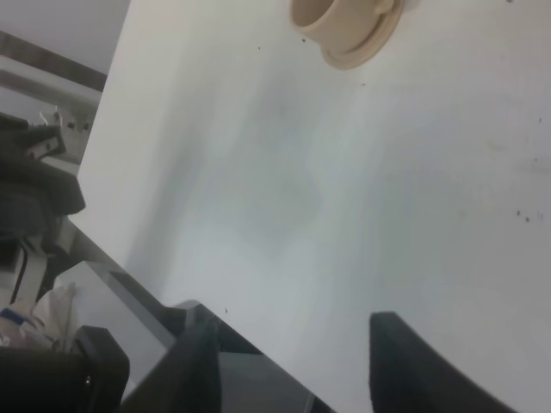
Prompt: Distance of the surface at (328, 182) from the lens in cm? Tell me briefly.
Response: Maybe 33.5 centimetres.

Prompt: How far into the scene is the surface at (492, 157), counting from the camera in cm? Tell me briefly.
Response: Roughly 25.1 centimetres.

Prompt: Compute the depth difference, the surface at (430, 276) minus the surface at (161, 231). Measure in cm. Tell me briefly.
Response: Around -24.9 centimetres, I think.

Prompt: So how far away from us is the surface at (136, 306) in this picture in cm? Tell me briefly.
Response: 121.4 centimetres.

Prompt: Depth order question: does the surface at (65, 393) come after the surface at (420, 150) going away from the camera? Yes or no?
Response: yes

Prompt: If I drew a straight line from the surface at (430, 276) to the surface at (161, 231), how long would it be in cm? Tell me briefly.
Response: The distance is about 31.2 centimetres.

